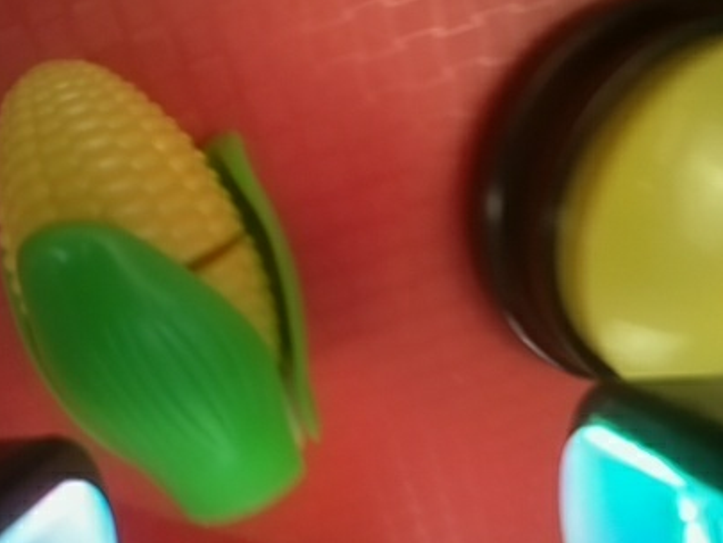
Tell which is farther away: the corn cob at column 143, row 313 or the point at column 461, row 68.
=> point at column 461, row 68
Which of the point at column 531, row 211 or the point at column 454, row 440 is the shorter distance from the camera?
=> point at column 531, row 211
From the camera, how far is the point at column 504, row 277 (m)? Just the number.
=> 0.121
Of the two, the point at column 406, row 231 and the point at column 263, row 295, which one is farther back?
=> point at column 406, row 231
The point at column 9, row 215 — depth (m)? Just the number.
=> 0.081
